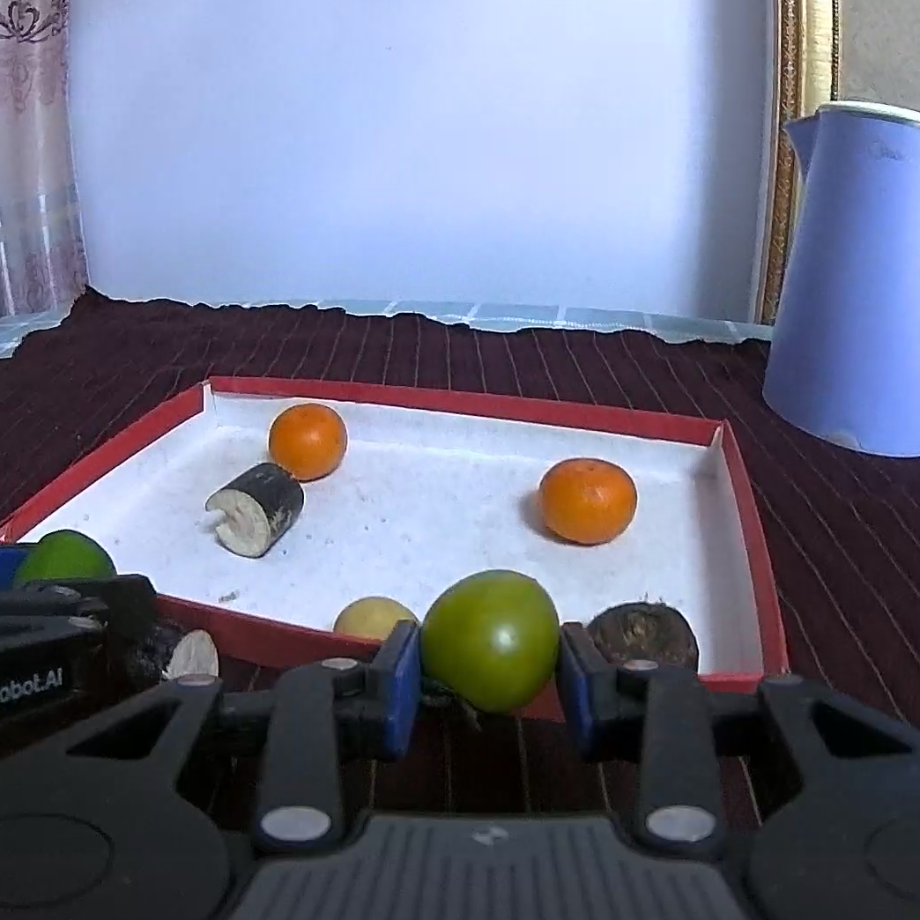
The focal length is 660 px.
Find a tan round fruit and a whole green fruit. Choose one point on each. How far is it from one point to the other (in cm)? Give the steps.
Tan round fruit: at (369, 618), depth ~ 21.6 cm
Whole green fruit: at (492, 630), depth ~ 12.8 cm
Difference across the image ~ 4.5 cm
Depth difference = 21.6 - 12.8 = 8.8 cm
Total distance = sqrt(difference across the image**2 + depth difference**2) = sqrt(4.5**2 + 8.8**2) = 9.9 cm
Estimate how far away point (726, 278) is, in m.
0.827
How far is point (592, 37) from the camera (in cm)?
71.7
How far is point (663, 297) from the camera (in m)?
0.865
